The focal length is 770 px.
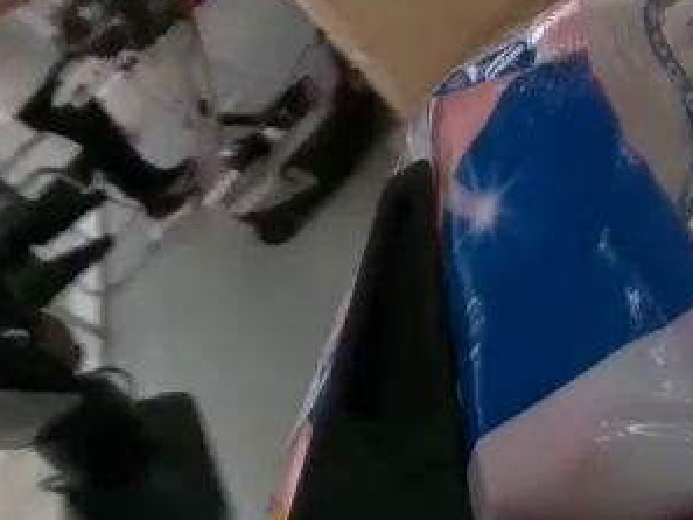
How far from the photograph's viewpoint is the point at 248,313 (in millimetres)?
2429

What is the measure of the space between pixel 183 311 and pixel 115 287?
67.1 cm

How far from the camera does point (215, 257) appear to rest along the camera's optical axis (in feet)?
9.264

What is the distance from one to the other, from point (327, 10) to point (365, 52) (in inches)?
2.84

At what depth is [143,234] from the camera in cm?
342.7

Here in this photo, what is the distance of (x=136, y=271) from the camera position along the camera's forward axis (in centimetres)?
322.5

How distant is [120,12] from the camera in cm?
229.5

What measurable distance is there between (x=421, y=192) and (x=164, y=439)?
1.988 feet

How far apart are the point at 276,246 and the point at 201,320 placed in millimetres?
358

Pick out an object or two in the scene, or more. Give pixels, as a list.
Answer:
- pouch (621,308)

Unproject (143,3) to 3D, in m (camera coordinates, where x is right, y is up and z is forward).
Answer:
(-0.609, 0.782, 2.293)

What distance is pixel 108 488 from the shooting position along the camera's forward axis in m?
0.642

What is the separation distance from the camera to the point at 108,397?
2.105ft

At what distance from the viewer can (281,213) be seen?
96.42 inches

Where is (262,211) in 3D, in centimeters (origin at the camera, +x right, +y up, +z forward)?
(-26.1, 16.3, 242.6)
